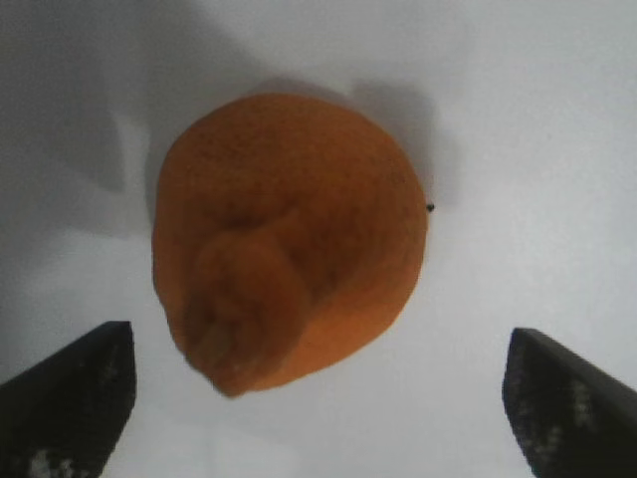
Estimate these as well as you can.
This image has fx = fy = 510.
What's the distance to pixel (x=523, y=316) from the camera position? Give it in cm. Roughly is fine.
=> 18 cm.
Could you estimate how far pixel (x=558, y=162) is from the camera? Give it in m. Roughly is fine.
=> 0.17 m.
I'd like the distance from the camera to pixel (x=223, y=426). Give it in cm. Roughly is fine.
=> 20 cm.
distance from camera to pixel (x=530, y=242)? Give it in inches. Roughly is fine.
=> 7 in.
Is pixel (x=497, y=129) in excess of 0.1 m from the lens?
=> Yes.
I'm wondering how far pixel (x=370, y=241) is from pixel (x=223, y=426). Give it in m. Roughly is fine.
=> 0.11 m.
